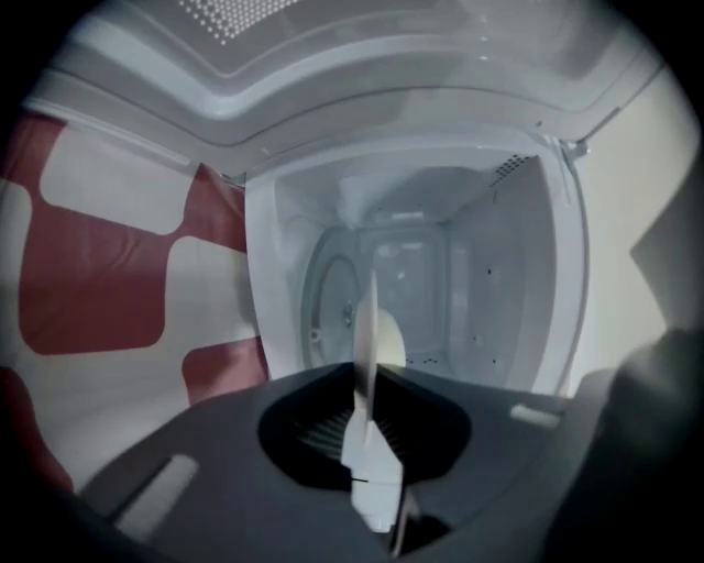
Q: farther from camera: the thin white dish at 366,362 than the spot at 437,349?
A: no
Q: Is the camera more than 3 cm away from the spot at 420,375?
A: yes
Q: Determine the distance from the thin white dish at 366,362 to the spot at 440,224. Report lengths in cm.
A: 30.5 cm
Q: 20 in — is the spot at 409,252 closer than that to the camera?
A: yes
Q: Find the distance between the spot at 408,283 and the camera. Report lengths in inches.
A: That's 13.3 in.
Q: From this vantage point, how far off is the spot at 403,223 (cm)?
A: It's about 30.7 cm away.
